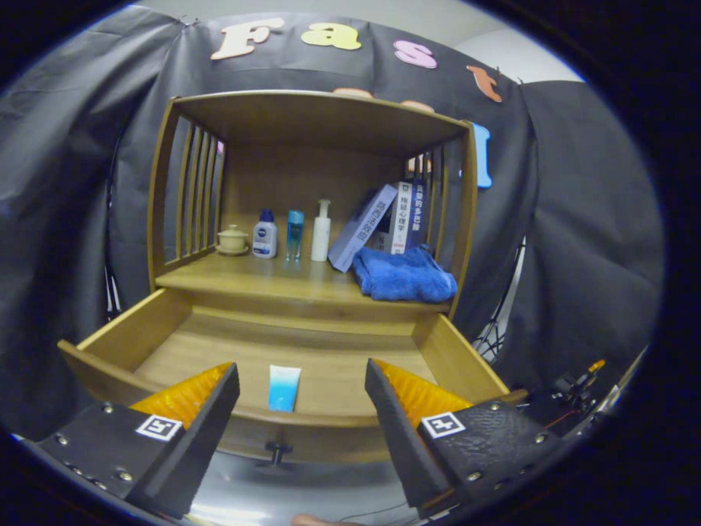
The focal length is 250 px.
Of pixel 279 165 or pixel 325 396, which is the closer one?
pixel 325 396

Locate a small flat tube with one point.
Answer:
[283,387]

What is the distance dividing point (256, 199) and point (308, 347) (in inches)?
19.88

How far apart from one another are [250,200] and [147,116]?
548 millimetres

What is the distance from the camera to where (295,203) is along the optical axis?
2.314 ft

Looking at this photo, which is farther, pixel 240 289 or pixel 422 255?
pixel 422 255

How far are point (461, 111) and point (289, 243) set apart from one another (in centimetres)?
91.6

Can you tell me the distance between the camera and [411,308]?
41.8cm

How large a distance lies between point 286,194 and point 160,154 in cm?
40.1

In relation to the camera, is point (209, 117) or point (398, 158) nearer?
point (209, 117)

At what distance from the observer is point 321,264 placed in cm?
65.7

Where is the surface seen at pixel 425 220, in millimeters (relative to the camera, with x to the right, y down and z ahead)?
(188, -118, 591)

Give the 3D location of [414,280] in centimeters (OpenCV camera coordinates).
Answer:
(10.8, 3.3, 41.2)

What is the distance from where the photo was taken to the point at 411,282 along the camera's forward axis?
0.411 metres

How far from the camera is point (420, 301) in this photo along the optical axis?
0.426 metres

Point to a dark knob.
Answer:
(277,451)

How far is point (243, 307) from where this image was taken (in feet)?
1.615

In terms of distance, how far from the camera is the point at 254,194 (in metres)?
0.678

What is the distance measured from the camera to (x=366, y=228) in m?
0.583
